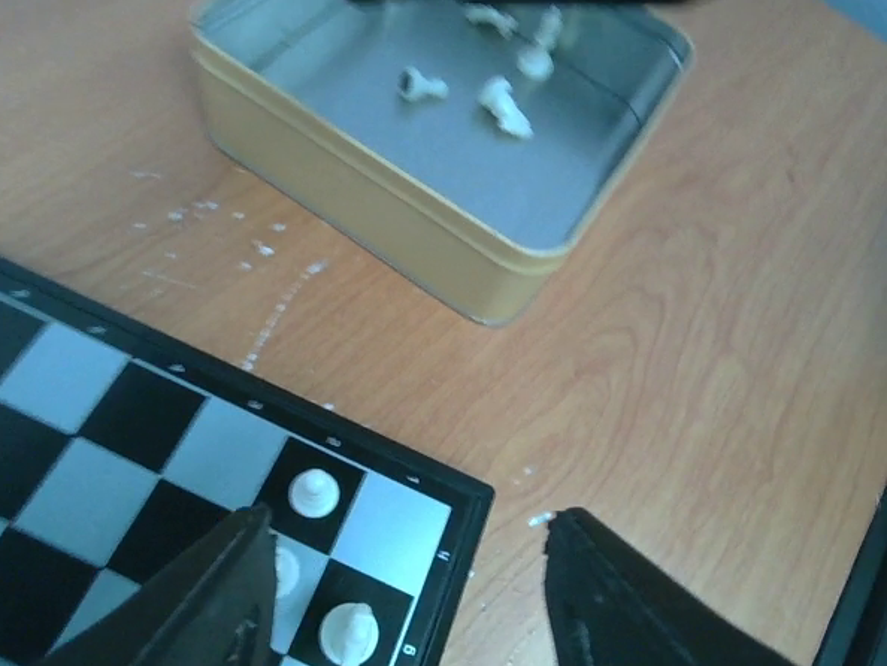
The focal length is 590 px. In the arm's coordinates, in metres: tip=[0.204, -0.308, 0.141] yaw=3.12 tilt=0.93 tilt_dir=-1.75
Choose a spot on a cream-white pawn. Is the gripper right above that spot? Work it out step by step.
Cream-white pawn: pixel (347, 629)
Where the gripper would land: (344, 592)
Gap right in the picture ~ 0.000 m
Gap up in the picture ~ -0.011 m
Picture right, in the arm's axes = (cos(yaw), sin(yaw)) = (cos(3.12), sin(3.12)) = (-1.000, 0.022)
Picture up, in the arm's axes = (-sin(yaw), cos(yaw)) = (-0.022, -1.000)
Move = gap right * picture right + gap up * picture up = 0.000 * (-1.000, 0.022) + (-0.011) * (-0.022, -1.000) = (0.000, 0.011) m
Goal = tip + move = (0.204, -0.308) + (0.000, 0.011) = (0.204, -0.297) m
Distance to move = sqrt(0.000**2 + 0.011**2) = 0.011 m
Lined up (within 0.02 m)? 0.011 < 0.02, so yes
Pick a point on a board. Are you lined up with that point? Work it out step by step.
Board: pixel (96, 442)
Where the gripper would land: (344, 592)
Gap right in the picture ~ -0.086 m
Gap up in the picture ~ 0.045 m
Picture right, in the arm's axes = (cos(yaw), sin(yaw)) = (cos(3.12), sin(3.12)) = (-1.000, 0.022)
Picture up, in the arm's axes = (-sin(yaw), cos(yaw)) = (-0.022, -1.000)
Move = gap right * picture right + gap up * picture up = -0.086 * (-1.000, 0.022) + 0.045 * (-0.022, -1.000) = (0.085, -0.047) m
Goal = tip + move = (0.204, -0.308) + (0.085, -0.047) = (0.289, -0.355) m
Distance to move = sqrt(0.085**2 + (-0.047)**2) = 0.097 m
Lined up (within 0.02 m)? 0.097 >= 0.02, so no
